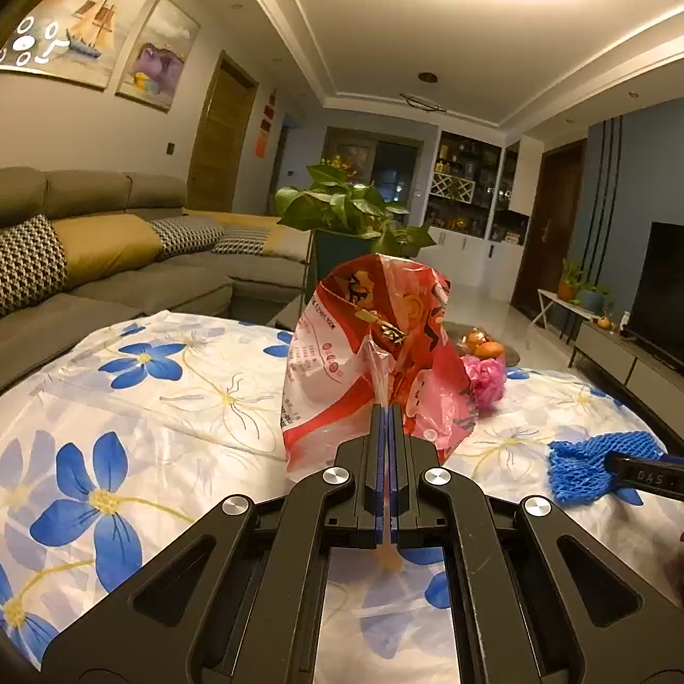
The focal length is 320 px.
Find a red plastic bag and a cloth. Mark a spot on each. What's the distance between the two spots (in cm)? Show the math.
Red plastic bag: pixel (371, 340), depth ≈ 14.8 cm
Cloth: pixel (579, 478), depth ≈ 20.3 cm
Offset across the image ≈ 19.3 cm
Depth offset = 20.3 − 14.8 = 5.5 cm
Straight-line distance = √(offset across the image² + depth offset²) = √(19.3² + 5.5²) = 20.1 cm
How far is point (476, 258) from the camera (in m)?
4.620
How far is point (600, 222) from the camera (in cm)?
238.9
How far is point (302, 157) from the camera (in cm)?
422.2
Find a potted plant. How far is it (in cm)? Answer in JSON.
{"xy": [570, 281], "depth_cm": 242.4}
